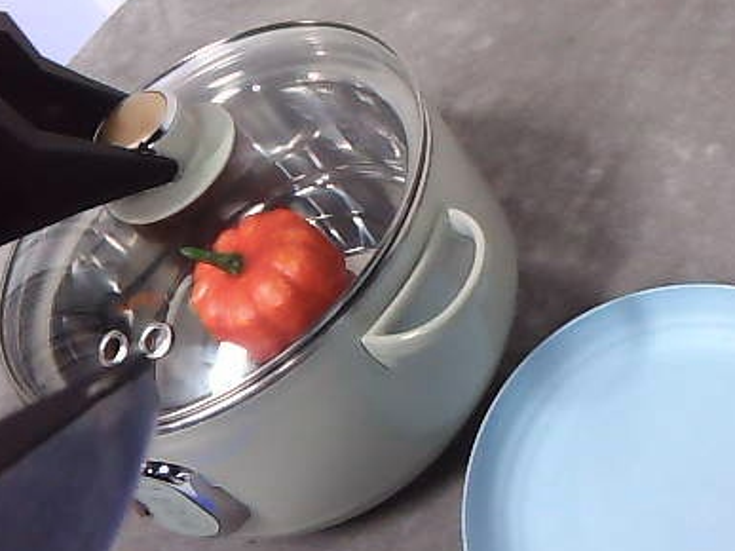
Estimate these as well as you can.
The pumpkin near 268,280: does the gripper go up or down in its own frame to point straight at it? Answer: Shift down.
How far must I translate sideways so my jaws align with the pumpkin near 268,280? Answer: 92mm left, more or less.
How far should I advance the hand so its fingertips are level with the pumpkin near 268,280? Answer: About 265mm along the axis.
